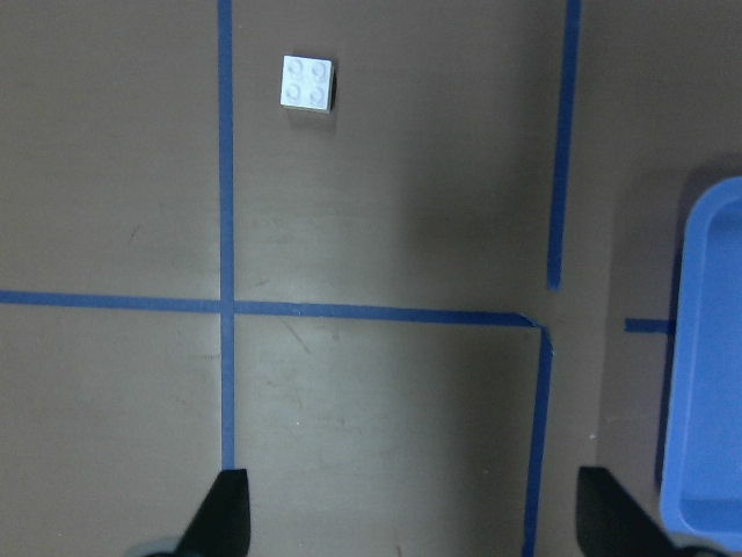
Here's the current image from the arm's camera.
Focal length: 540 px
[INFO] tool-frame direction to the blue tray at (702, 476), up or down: down
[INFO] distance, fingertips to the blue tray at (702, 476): 0.363 metres
